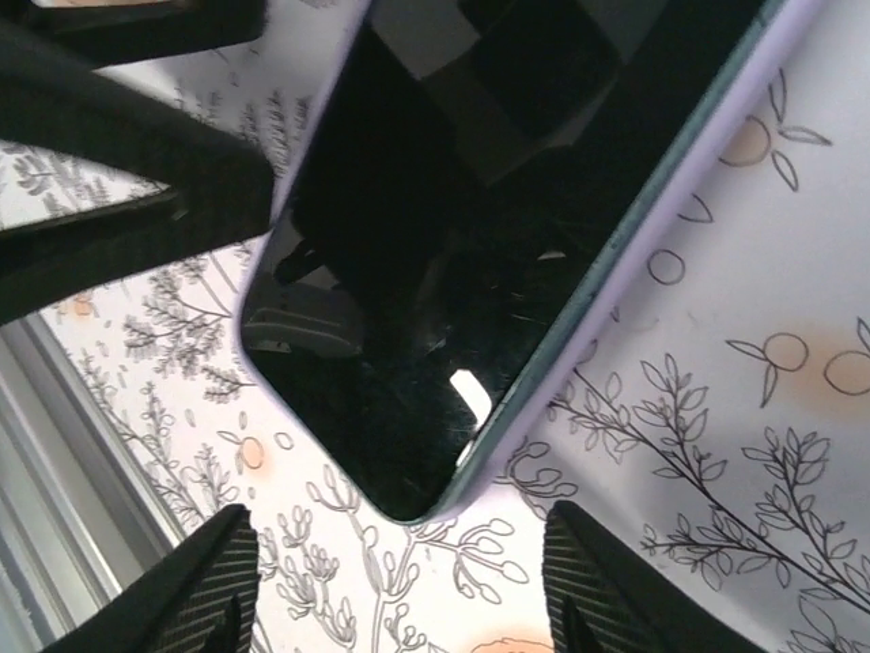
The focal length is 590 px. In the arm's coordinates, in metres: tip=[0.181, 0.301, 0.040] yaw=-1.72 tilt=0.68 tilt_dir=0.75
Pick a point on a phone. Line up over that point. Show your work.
Phone: pixel (525, 123)
Where the gripper would land: (471, 499)
Error right in the image ≈ 0.014 m
Error up in the image ≈ 0.070 m
Image right, in the arm's axes = (cos(yaw), sin(yaw)) = (cos(-1.72), sin(-1.72)) = (-0.149, -0.989)
Image up, in the arm's axes = (-sin(yaw), cos(yaw)) = (0.989, -0.149)
Move = error right × image right + error up × image up = 0.014 × (-0.149, -0.989) + 0.070 × (0.989, -0.149) = (0.067, -0.024) m
New position = tip + move = (0.181, 0.301) + (0.067, -0.024) = (0.248, 0.277) m
Distance to move = √(0.067² + (-0.024)²) = 0.071 m
Lined up before the move (within 0.02 m)? 0.071 ≥ 0.02, so no
